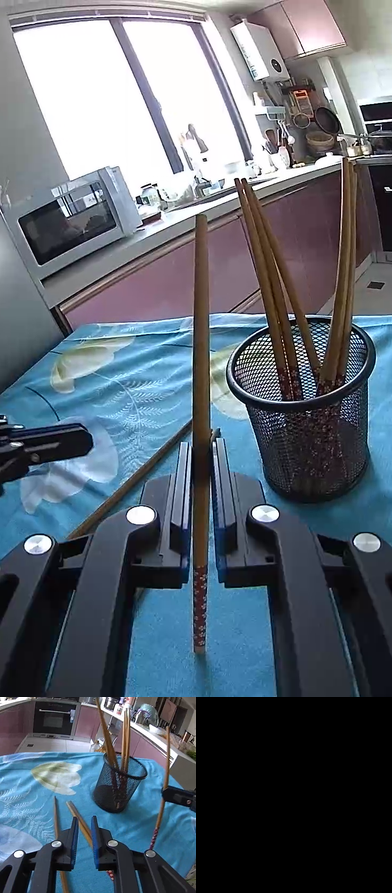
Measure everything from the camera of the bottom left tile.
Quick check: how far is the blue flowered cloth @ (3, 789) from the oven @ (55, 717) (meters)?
around 2.241 meters
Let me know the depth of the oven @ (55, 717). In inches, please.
around 72.8 inches
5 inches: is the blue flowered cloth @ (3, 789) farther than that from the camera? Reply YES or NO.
YES
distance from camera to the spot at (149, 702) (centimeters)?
around 137.5 centimeters
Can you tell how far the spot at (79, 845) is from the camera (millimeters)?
around 188 millimeters
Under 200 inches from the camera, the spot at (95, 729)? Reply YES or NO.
YES
